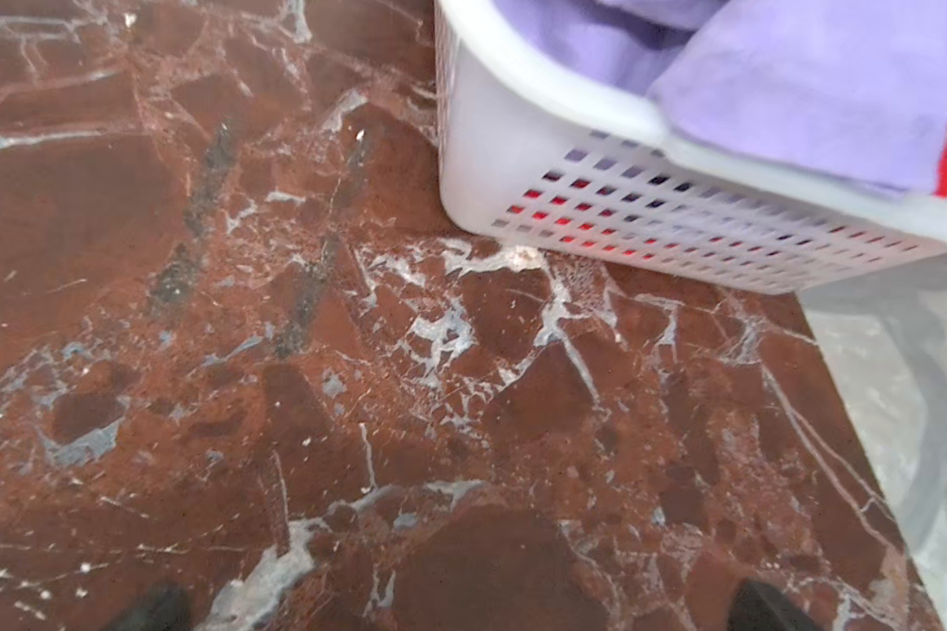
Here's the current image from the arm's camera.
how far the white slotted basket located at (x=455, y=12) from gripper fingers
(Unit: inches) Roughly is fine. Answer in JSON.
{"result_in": 5}
